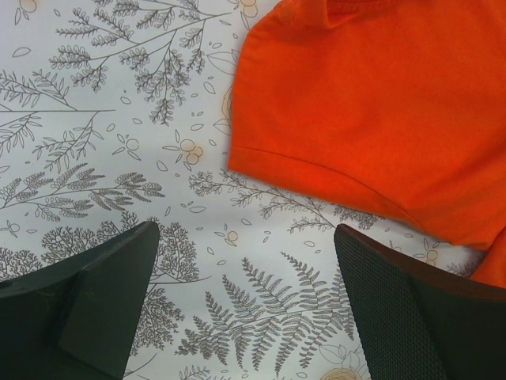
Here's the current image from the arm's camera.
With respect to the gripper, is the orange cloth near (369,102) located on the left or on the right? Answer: right
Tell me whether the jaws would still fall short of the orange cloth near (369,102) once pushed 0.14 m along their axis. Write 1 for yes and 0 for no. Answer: 0
